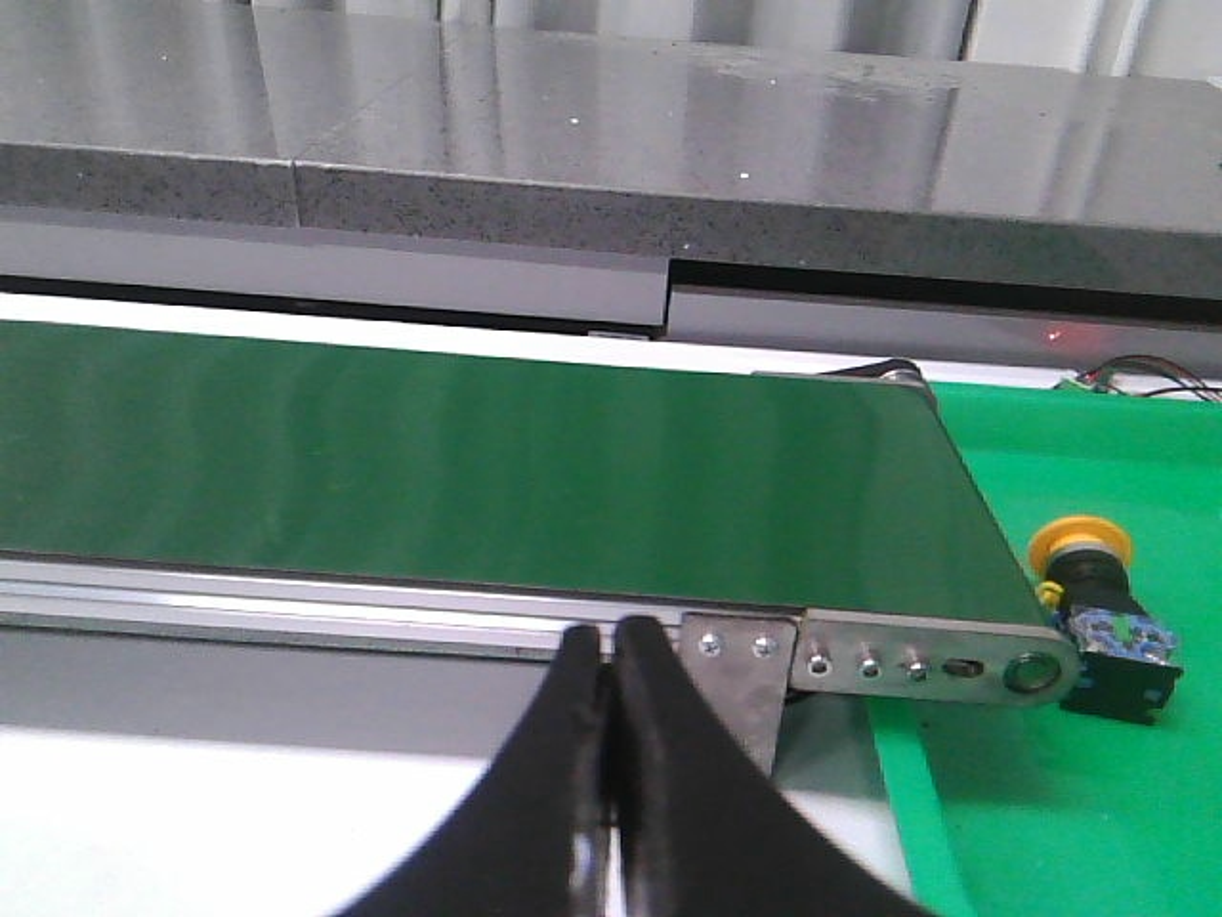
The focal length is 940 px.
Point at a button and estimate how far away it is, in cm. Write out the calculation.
Pixel: (1093, 608)
Edges: (1081, 517), (1130, 721)
Apparent span = √((1130 - 1081)² + (721 - 517)²) = 210 px
True span ≈ 8.3 cm
Depth = focal length · true span / apparent span = 940 · 8.3 / 210 = 37.2 cm
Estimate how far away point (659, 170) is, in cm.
58.0
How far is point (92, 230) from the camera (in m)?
0.571
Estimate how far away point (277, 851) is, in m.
0.276
